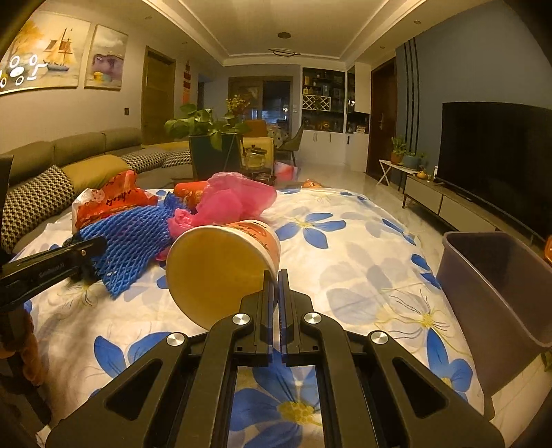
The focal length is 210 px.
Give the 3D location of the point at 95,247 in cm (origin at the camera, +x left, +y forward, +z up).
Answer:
(16.9, 14.8, -1.9)

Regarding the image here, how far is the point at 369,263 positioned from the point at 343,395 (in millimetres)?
179

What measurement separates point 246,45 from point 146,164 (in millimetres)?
3426

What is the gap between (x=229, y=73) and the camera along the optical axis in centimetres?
402.9

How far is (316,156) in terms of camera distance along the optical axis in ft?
15.279

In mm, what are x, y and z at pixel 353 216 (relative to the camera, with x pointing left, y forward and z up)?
(-118, 306, 15)

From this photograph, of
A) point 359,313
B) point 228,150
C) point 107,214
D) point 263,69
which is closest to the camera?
point 359,313

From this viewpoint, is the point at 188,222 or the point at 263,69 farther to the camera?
the point at 263,69

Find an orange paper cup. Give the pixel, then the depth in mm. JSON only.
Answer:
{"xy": [221, 265], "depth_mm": 120}

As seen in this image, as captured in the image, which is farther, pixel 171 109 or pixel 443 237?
pixel 171 109

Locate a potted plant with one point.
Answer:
(210,145)

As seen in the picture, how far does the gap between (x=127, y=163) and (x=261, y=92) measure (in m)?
3.896

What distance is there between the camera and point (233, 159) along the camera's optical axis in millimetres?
649

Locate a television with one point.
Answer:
(497, 155)

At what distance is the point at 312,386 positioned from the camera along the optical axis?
10.8cm

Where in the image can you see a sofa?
(62, 172)

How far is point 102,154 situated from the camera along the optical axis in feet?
4.714

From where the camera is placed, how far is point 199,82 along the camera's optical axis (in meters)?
3.815

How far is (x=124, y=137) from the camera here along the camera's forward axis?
5.615 ft

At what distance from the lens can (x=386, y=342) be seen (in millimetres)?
62

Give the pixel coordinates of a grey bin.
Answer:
[497,296]

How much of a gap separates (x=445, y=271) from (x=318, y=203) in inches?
9.07
